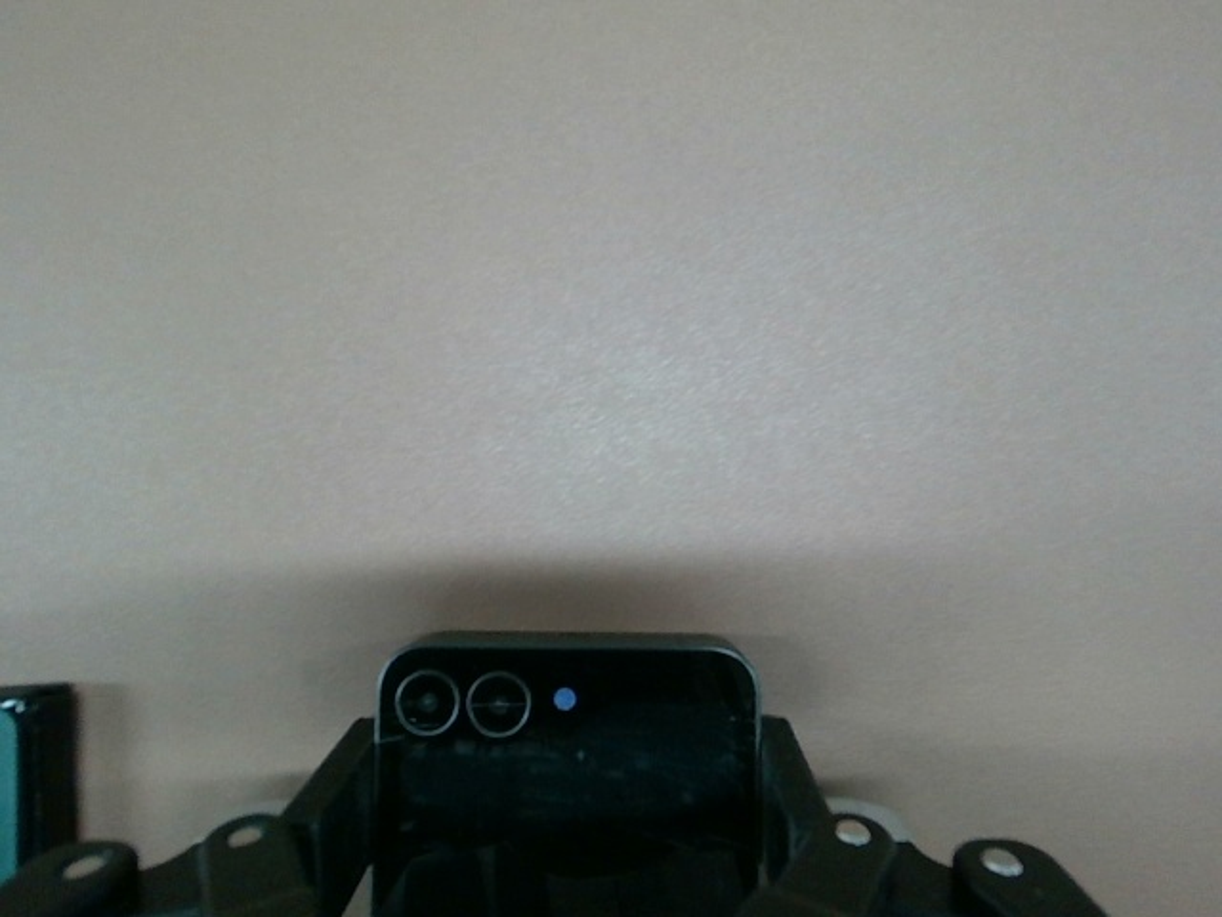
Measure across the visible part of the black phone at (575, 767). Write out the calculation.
Actual span: about 7.0 cm
Opposite edges: (375, 767), (758, 767)
Apparent span = 758 - 375 = 383 px
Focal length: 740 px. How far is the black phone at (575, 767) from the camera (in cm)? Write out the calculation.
Depth = focal length * actual span / apparent span = 740 * 7.0 / 383 = 13.5 cm
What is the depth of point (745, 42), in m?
0.158
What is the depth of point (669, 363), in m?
0.155
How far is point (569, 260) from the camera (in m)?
0.156
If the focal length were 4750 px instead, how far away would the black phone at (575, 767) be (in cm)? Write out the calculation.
Depth = focal length * actual span / apparent span = 4750 * 7.0 / 383 = 86.8 cm
